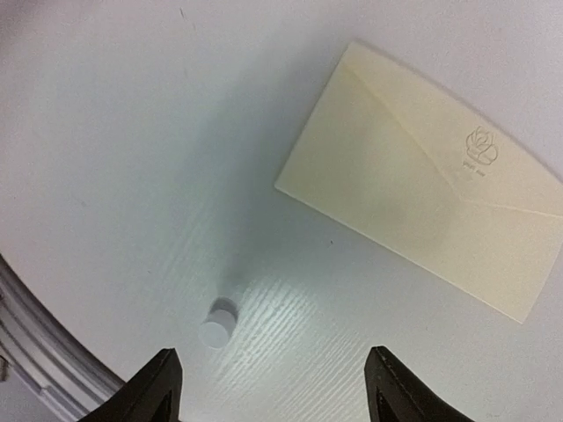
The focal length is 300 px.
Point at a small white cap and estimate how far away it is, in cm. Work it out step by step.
Position in the image: (218, 323)
Opposite edges: (203, 321), (231, 335)
Apparent size = √((231 - 203)² + (335 - 321)²) = 31 px
True size ≈ 1.9 cm
Depth = focal length × true size / apparent size = 300 × 1.9 / 31 = 18.4 cm
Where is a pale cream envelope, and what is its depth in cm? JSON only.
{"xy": [422, 176], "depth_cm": 17.4}
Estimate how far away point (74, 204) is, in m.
0.200
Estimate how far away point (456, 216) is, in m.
0.173
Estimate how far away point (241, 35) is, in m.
0.182
